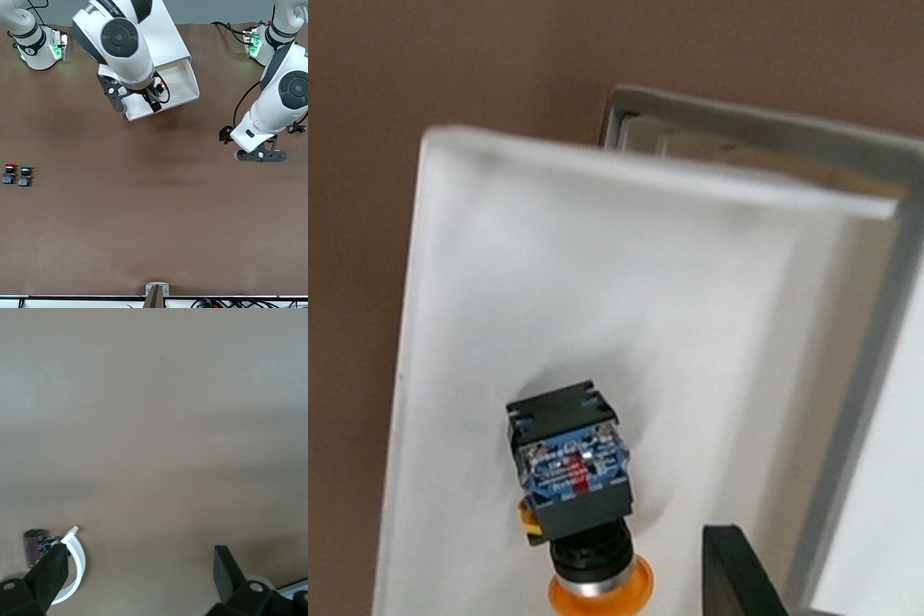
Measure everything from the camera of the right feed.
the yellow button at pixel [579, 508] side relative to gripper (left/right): Right.
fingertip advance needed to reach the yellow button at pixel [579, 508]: 7.6 centimetres.
